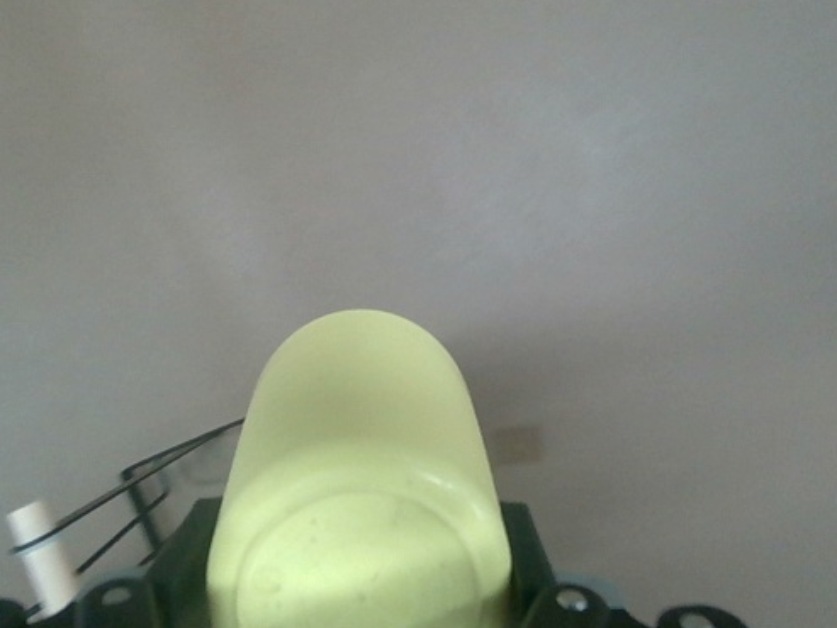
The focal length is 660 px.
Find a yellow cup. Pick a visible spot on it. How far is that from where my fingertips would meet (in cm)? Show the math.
Where the fingertips would meet: at (366, 532), depth ≈ 16.4 cm
Yellow cup: at (359, 569), depth ≈ 12.5 cm
Forward = object depth - fingertip depth = 12.5 - 16.4 = -3.9 cm
Right of the fingertips ≈ 0.1 cm
Down from the fingertips ≈ -0.7 cm
Distance = sqrt(forward^2 + right^2 + down^2) = sqrt((-3.9)^2 + 0.1^2 + (-0.7)^2) = 4.0 cm
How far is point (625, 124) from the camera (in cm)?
39.0
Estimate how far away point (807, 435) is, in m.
0.383
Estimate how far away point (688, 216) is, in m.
0.387
